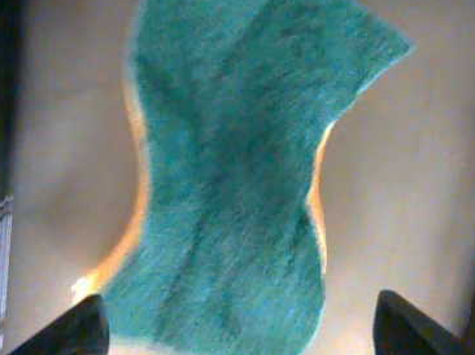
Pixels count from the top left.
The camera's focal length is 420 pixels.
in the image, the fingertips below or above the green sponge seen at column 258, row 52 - Below.
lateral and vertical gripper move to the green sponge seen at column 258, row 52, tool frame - Right 0.005 m, then up 0.050 m.
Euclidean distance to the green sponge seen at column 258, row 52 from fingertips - 0.067 m.
